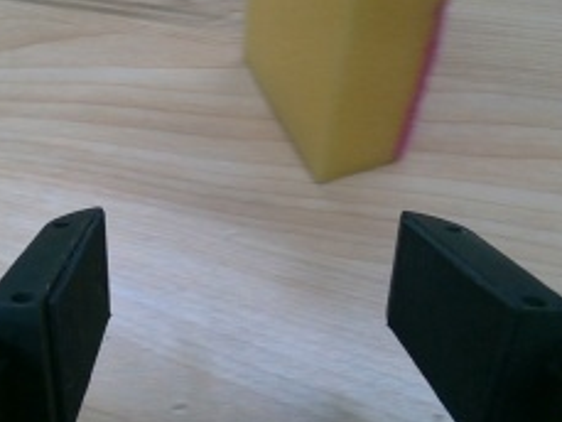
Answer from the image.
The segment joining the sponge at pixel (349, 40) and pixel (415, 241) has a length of 0.059 metres.
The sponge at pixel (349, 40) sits 0.133 metres from the camera.
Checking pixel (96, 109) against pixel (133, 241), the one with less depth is pixel (133, 241).
